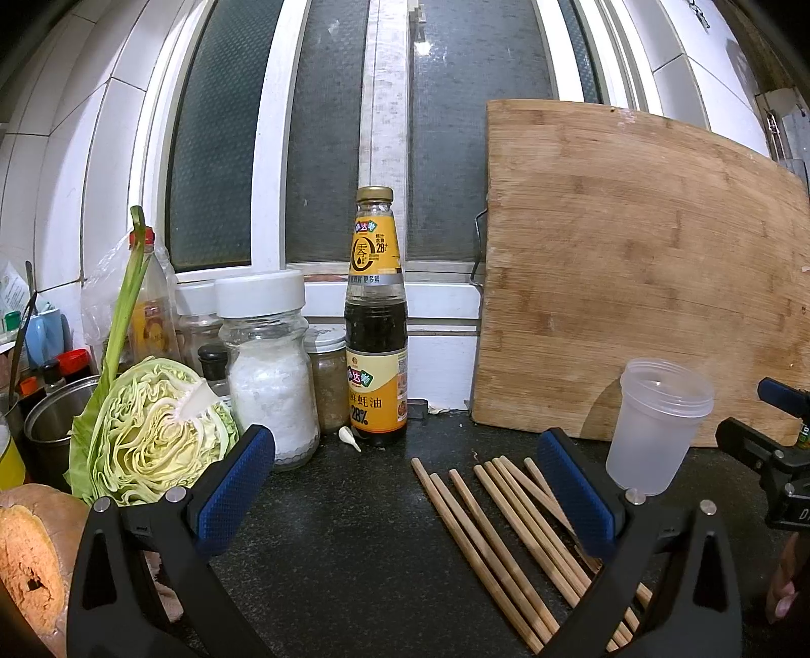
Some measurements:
Q: Would moving the halved cabbage leftward in the camera view bring it horizontally closer to the garlic clove?
A: no
Q: In top-left-origin pixel coordinates, is the y of the halved cabbage minus the y of the dark sauce bottle at (376, 324) negative or positive?
A: positive
Q: Which is nearer the left edge of the frame, the dark sauce bottle at (376, 324) or the halved cabbage?
A: the halved cabbage
Q: Of the statements the dark sauce bottle at (376, 324) is nearer or the halved cabbage is nearer, regarding closeness to the lens, which one is an error?
A: the dark sauce bottle is nearer
